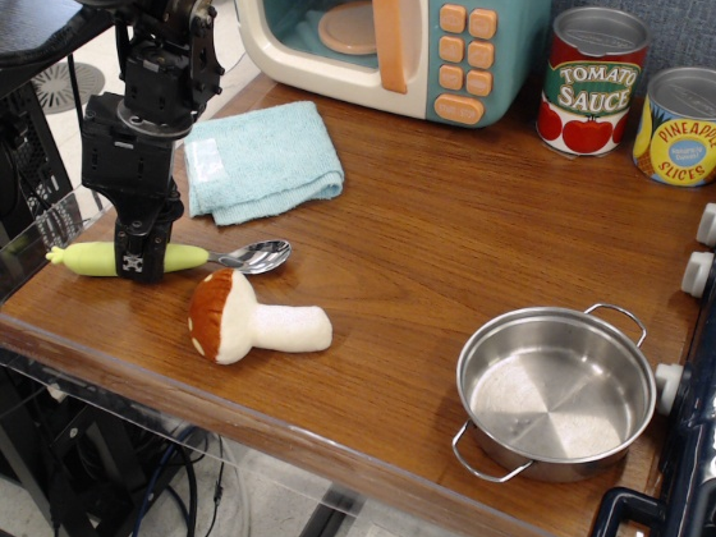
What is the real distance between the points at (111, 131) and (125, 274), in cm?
9.5
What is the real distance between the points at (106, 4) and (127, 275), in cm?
19.7
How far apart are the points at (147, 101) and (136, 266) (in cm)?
9.0
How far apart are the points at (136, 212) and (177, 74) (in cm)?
8.0
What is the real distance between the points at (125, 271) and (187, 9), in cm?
17.1
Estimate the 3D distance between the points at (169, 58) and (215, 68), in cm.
2.7
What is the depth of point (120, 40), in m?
0.402
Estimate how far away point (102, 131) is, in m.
0.419
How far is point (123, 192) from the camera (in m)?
0.442
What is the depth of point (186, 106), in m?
0.427
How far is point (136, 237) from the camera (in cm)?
42.4
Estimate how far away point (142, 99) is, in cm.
41.5
